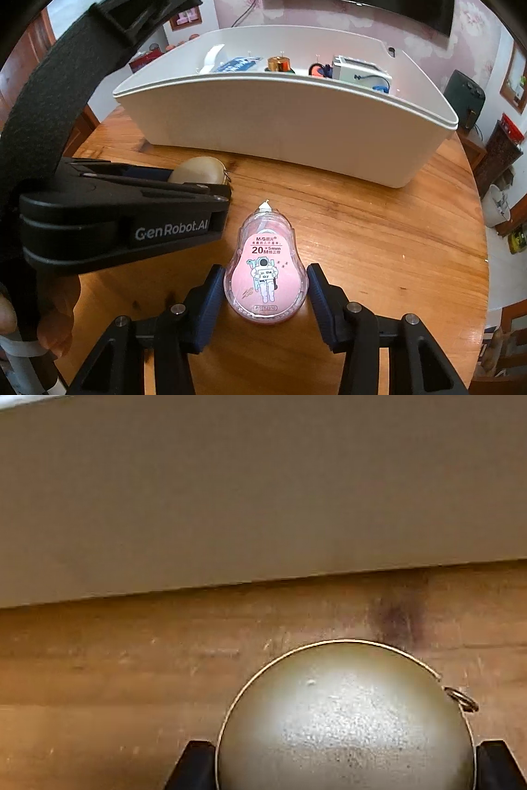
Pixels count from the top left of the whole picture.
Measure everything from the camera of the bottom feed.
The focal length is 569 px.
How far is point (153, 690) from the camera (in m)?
0.131
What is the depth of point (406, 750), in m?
0.103
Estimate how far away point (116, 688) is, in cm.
13.1
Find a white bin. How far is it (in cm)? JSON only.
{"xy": [249, 483], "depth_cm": 9.1}
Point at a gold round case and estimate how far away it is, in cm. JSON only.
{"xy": [346, 779], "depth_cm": 10.0}
